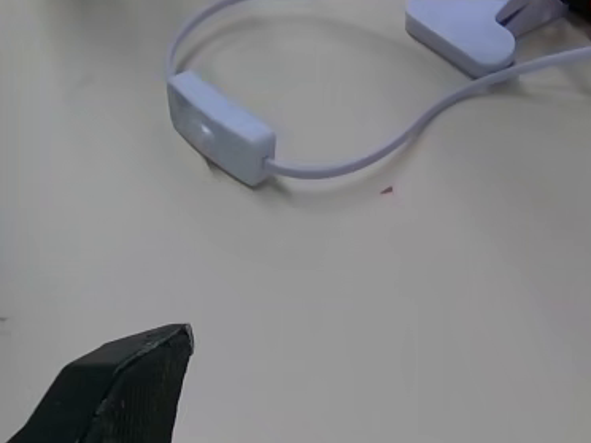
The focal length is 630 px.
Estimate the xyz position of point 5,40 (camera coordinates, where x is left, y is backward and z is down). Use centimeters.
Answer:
(14.5, -33.6, -9.0)

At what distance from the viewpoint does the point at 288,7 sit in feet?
1.211

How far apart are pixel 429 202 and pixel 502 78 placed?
0.100 metres

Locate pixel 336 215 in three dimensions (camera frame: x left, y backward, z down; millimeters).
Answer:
(-17, -268, -2)

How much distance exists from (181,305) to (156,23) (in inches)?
7.13

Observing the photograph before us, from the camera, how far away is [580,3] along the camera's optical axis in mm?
364

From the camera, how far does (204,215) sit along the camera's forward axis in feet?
0.870

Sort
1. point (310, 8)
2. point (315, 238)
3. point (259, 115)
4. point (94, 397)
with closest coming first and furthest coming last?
1. point (94, 397)
2. point (315, 238)
3. point (259, 115)
4. point (310, 8)

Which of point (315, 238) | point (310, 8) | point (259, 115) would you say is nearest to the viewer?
point (315, 238)

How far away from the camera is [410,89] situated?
1.076ft

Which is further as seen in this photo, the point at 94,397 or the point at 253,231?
the point at 253,231

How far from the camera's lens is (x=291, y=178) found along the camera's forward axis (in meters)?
0.281

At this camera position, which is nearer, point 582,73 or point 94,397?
point 94,397

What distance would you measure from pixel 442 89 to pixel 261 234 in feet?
0.448

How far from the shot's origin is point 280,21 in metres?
0.360

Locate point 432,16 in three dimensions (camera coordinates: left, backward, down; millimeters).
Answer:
(-75, -347, -111)

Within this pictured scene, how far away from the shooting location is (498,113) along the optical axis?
1.048 feet

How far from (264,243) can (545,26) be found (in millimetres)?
233

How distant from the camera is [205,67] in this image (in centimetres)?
32.9

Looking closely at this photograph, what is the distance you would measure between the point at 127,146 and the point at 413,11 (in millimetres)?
173

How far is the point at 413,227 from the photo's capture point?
26.5 cm

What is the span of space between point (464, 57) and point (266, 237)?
6.14 inches

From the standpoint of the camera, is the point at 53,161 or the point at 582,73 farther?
the point at 582,73
